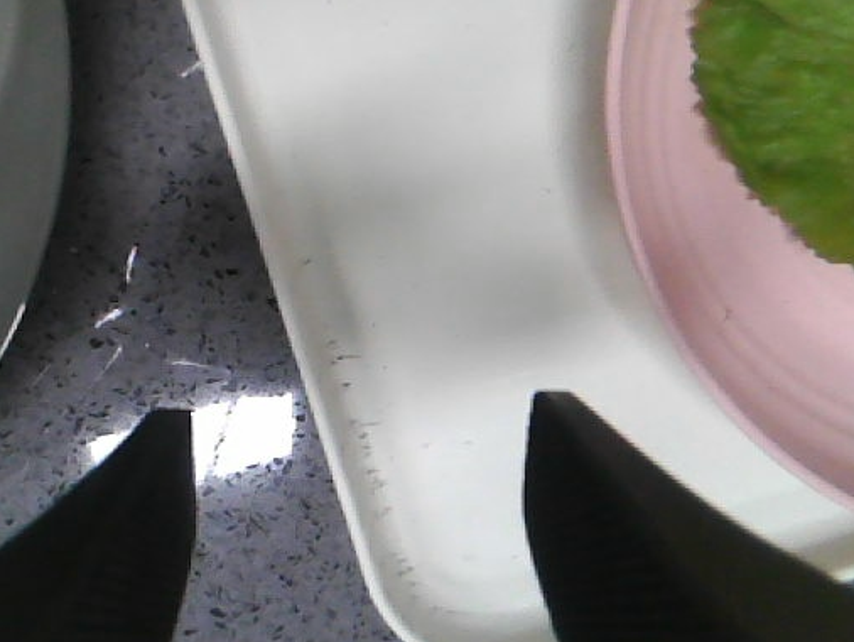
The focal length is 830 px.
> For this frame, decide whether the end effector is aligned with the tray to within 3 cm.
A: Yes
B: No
B
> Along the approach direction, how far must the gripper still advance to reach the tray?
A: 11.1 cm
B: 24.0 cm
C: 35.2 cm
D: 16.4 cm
A
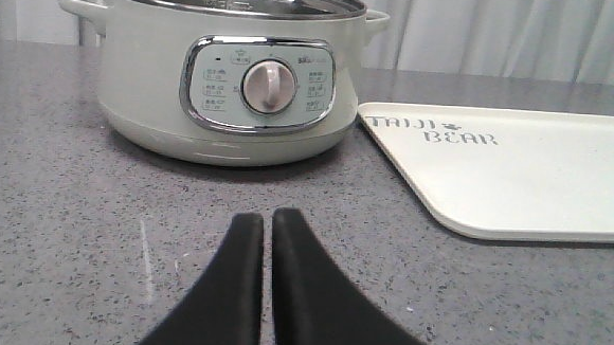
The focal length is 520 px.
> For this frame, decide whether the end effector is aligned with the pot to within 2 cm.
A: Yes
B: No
B
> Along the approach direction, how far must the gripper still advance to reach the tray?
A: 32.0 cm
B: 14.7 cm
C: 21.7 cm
A
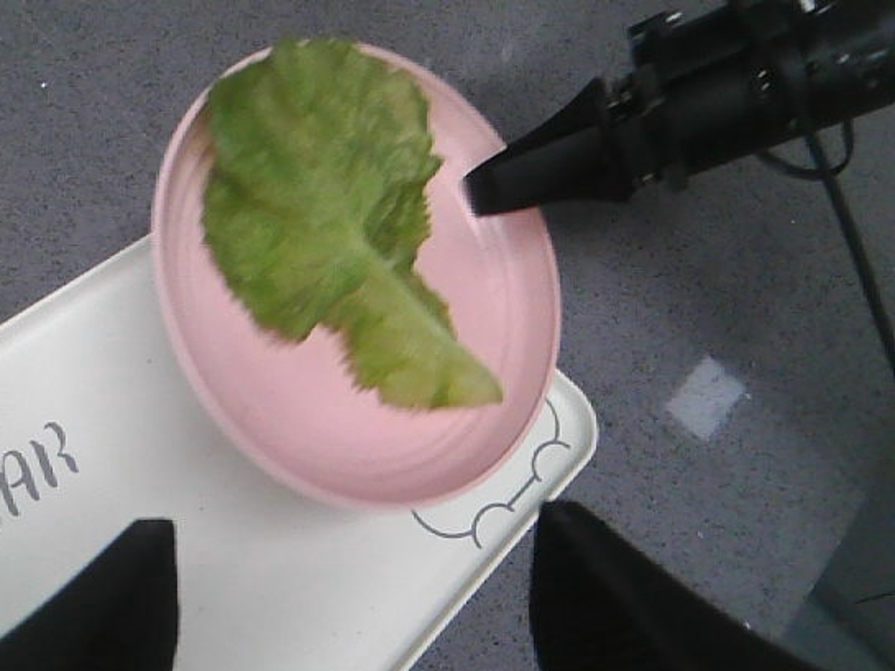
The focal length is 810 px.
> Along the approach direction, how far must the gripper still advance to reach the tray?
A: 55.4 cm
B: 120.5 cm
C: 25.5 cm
C
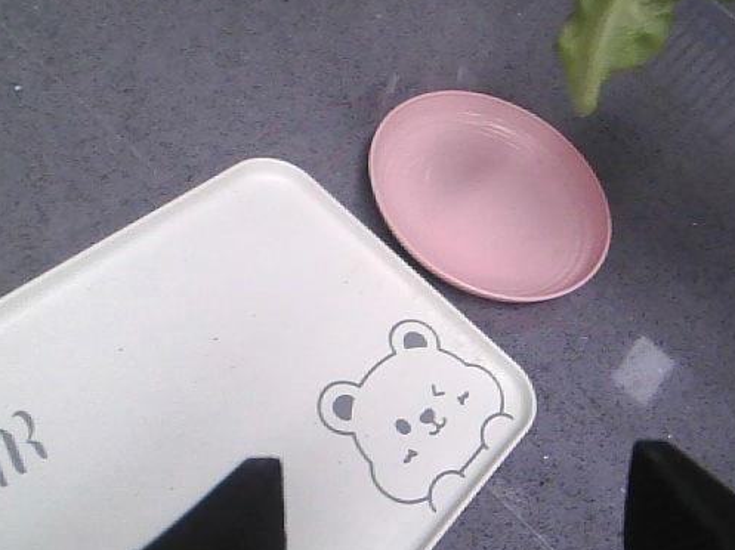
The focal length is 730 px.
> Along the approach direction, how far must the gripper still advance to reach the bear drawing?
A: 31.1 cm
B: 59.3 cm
A
